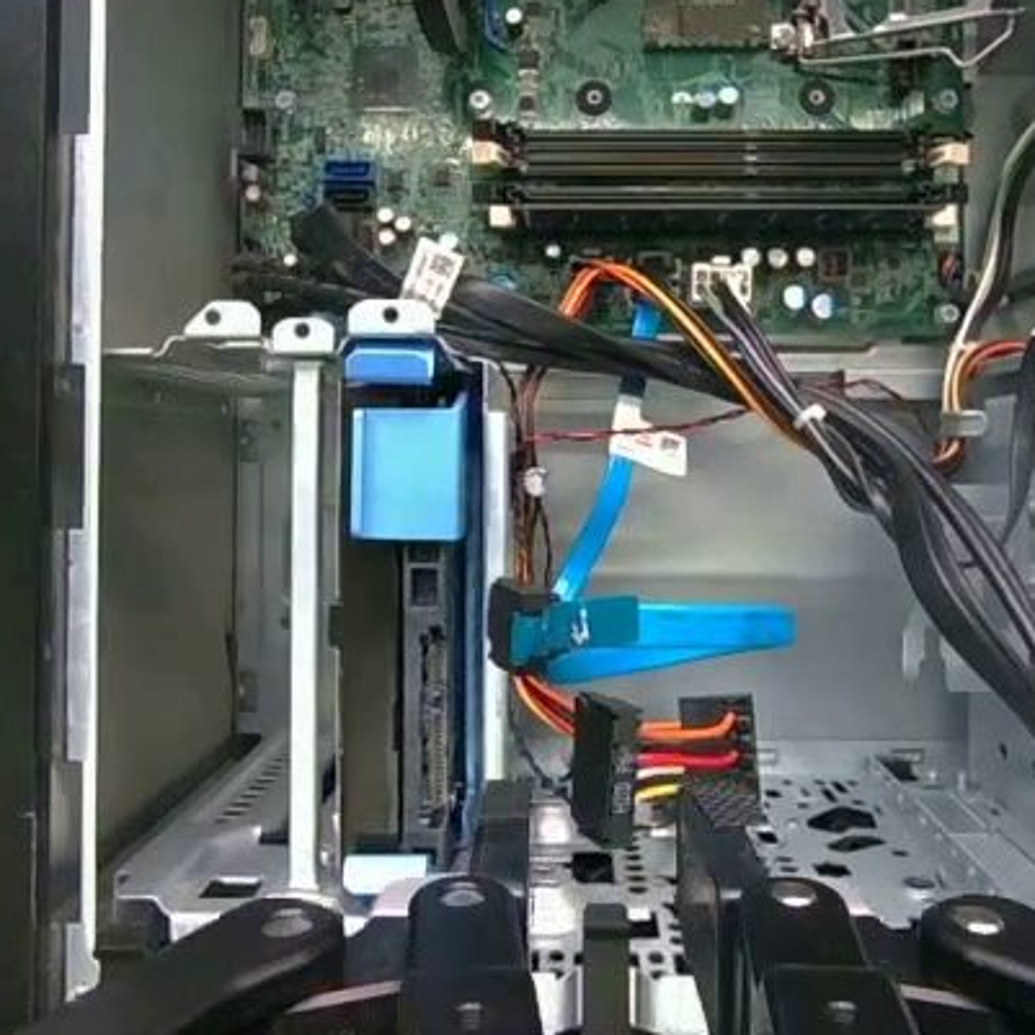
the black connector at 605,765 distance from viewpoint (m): 0.178
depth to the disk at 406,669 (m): 0.209
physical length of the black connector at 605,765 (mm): 25
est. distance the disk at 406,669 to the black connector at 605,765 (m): 0.050
